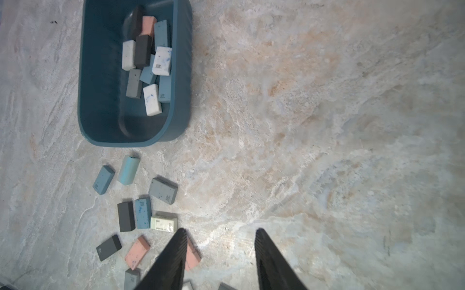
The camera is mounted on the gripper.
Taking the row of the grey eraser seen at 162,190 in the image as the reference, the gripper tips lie below it.
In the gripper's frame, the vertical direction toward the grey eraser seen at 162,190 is down.
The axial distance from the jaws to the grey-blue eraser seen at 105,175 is 6.8 inches.
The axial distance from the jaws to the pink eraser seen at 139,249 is 4.0 inches.
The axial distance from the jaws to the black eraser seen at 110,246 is 4.5 inches.
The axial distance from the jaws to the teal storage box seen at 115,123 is 8.0 inches.
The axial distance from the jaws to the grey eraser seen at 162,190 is 5.3 inches.
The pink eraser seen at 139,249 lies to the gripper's left.
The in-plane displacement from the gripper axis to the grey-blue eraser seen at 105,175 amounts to 8.2 inches left and 3.5 inches down.
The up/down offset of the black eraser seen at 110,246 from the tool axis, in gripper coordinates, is 7.2 inches down.
